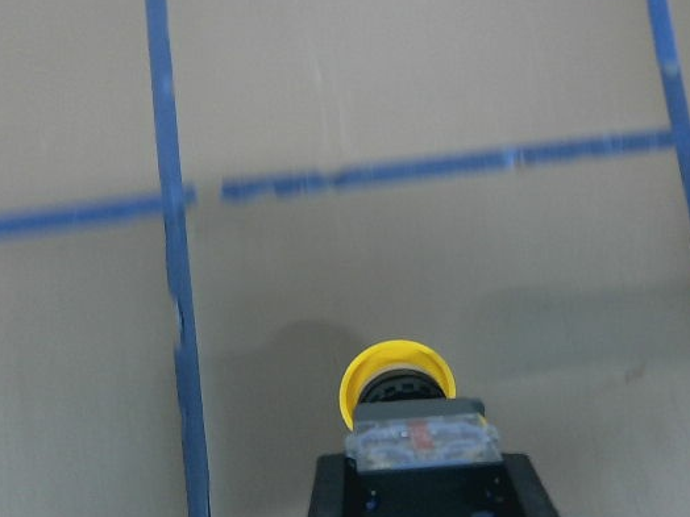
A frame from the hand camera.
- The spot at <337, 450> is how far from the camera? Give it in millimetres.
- 266 millimetres
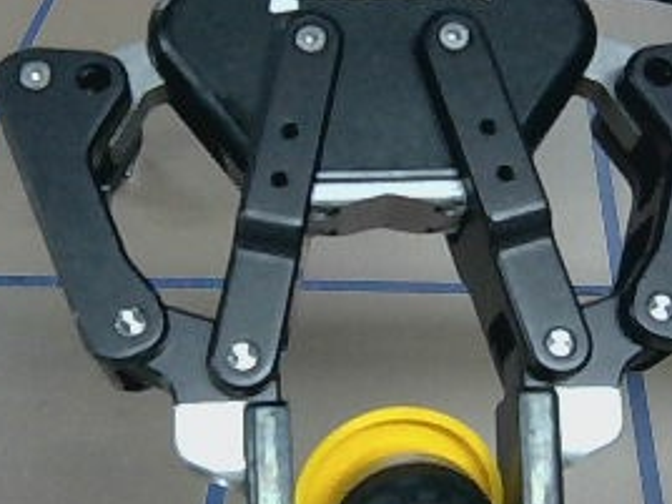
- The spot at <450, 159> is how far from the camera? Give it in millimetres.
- 205 millimetres
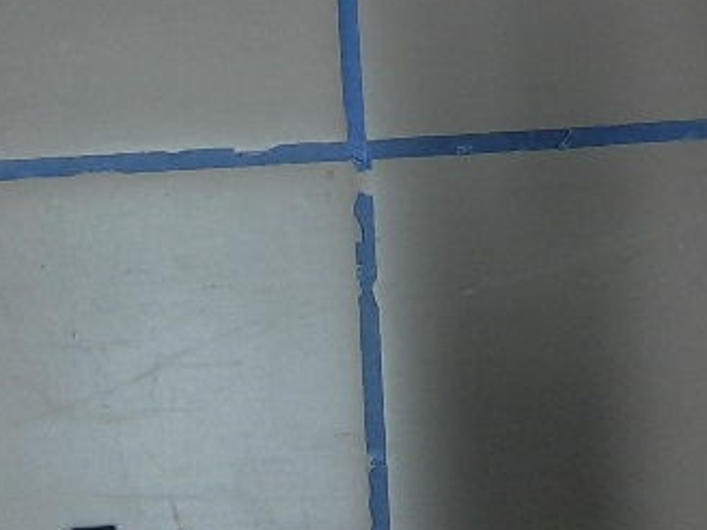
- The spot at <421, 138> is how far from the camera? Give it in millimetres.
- 499 millimetres
